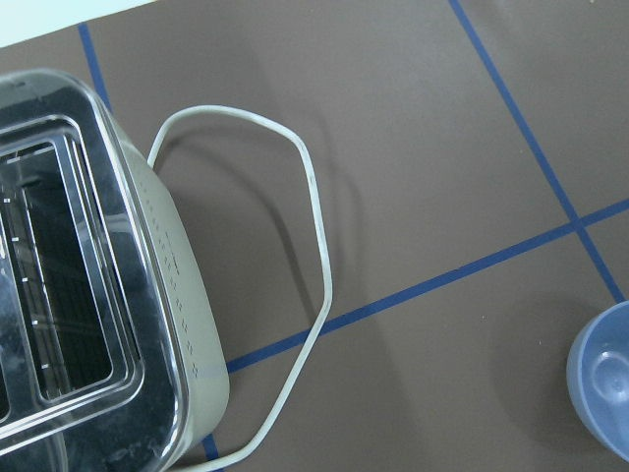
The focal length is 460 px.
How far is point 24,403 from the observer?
0.23 m

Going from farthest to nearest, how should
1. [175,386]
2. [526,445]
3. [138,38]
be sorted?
1. [138,38]
2. [526,445]
3. [175,386]

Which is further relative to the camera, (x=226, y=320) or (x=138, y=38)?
(x=138, y=38)

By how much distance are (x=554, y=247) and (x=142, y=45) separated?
0.48 metres

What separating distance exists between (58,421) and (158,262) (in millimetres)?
92

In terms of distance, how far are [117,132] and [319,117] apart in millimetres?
247

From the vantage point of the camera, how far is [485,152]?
47.2 cm

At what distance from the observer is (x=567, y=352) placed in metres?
0.42

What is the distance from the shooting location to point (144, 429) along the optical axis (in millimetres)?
226

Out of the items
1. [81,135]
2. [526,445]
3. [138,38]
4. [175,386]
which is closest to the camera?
[175,386]

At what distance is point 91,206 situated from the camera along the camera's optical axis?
0.836ft

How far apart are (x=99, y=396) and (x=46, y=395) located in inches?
1.08

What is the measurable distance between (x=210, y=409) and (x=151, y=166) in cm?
25.6

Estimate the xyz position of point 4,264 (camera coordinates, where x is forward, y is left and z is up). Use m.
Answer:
(0.249, 0.170, -0.014)

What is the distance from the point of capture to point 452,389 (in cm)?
41.1

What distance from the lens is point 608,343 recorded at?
41.4 centimetres

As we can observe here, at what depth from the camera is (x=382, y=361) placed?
16.35 inches

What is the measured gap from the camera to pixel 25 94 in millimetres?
266

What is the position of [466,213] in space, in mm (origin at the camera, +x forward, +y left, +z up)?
(454, -151, 24)

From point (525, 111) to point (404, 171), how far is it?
0.496 feet

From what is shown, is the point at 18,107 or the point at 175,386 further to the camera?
the point at 18,107

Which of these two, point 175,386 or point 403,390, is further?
point 403,390

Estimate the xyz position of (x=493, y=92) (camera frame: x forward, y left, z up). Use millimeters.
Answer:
(491, -193, 156)
